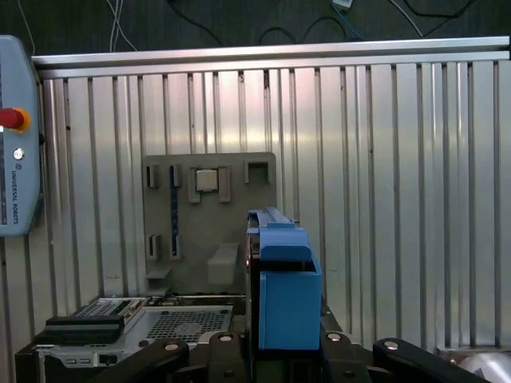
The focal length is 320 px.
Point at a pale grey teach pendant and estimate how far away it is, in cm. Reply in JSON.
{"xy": [12, 144], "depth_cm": 46.4}
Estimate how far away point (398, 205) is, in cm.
50.3
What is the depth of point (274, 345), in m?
0.108
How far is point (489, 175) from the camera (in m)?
0.499
